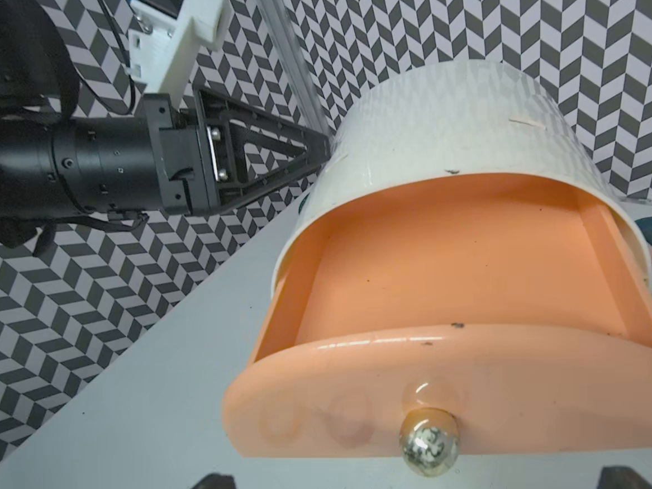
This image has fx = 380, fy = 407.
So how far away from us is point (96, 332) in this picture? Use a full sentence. The camera sees point (96, 332) at a depth of 62.0 cm.
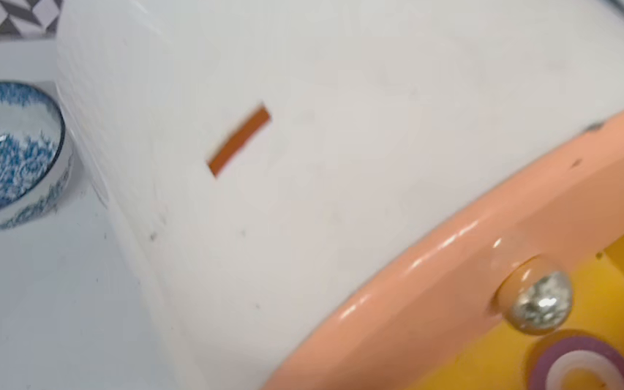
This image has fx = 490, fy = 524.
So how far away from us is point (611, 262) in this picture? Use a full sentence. The camera sees point (611, 262) at a depth of 25.6 cm.
